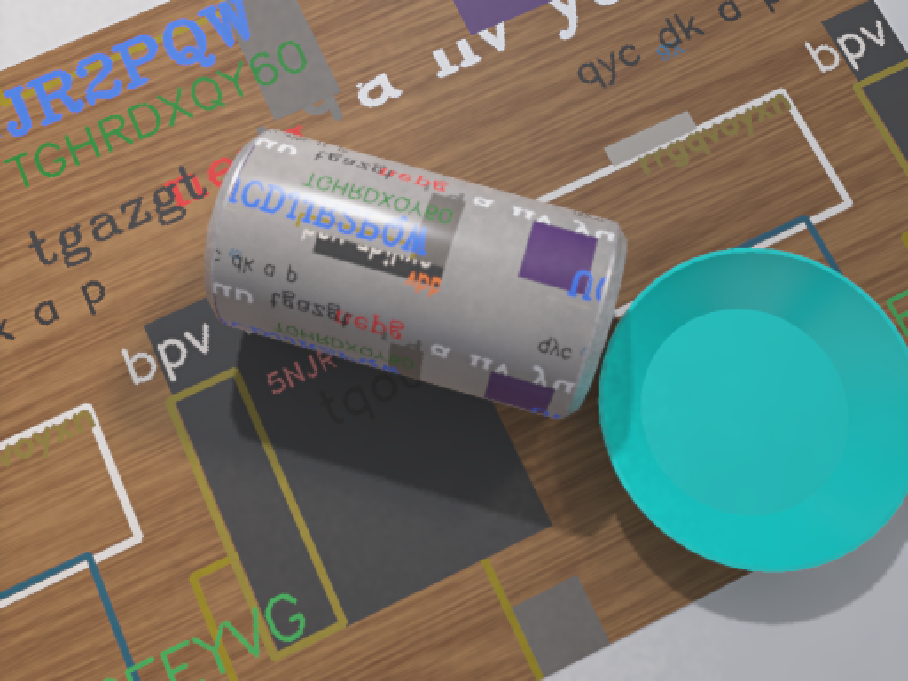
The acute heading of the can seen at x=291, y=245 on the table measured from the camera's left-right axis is 16 deg.
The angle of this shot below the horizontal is 78 deg.
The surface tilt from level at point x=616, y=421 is 47 deg.
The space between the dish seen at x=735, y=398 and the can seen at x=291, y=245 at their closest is 0.2 in.
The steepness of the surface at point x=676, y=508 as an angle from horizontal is 45 deg.
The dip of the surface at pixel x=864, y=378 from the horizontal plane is 44 deg.
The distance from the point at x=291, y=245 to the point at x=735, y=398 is 6.4 in.
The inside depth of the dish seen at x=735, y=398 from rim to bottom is 0.7 in.
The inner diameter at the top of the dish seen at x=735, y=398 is 4.1 in.
